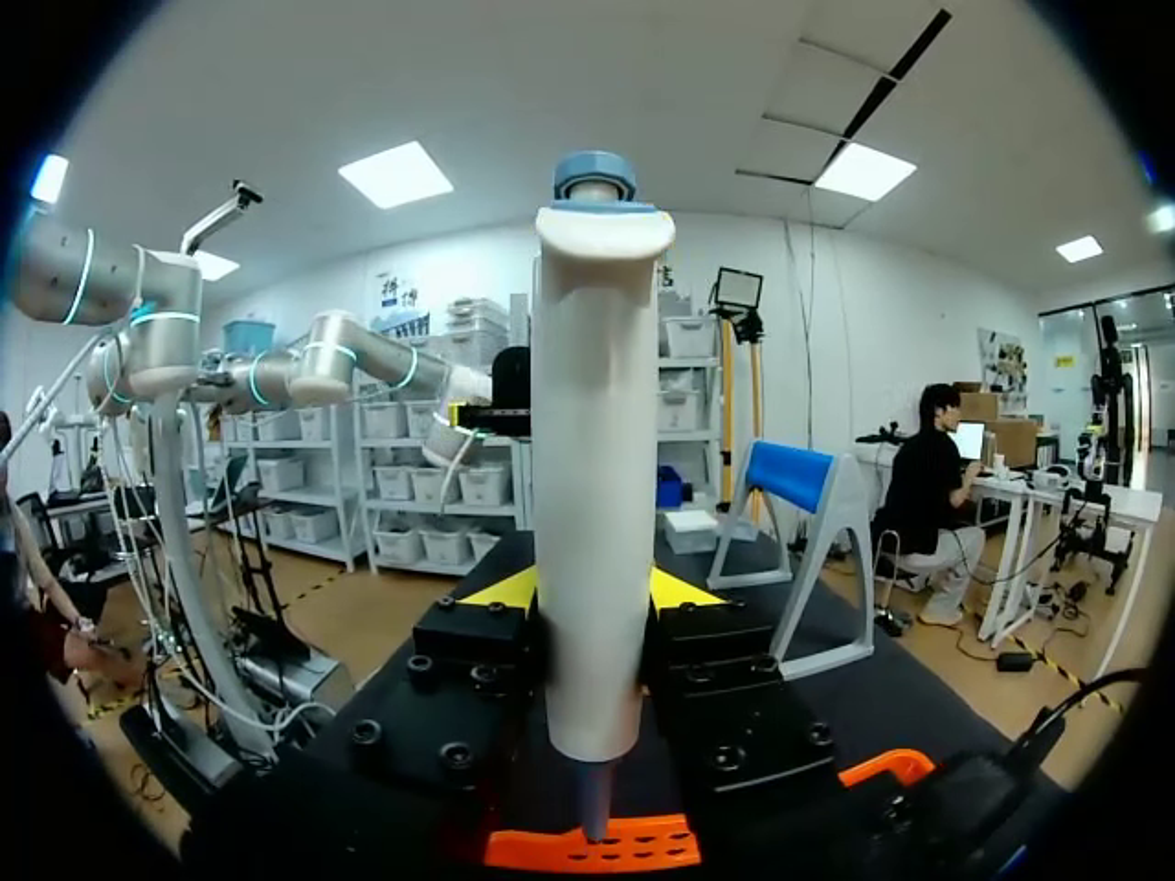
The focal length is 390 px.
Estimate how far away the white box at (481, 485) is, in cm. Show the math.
Real size ≈ 29.4 cm
Edges: (461, 485), (509, 485)
Size in pixels = 509 − 461 = 48 px
Distance from the camera = focal length × real size ÷ size in pixels = 390 × 29.4 ÷ 48 = 238.9 cm
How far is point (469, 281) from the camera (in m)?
2.730
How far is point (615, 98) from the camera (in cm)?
140.7
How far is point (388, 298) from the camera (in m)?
2.774
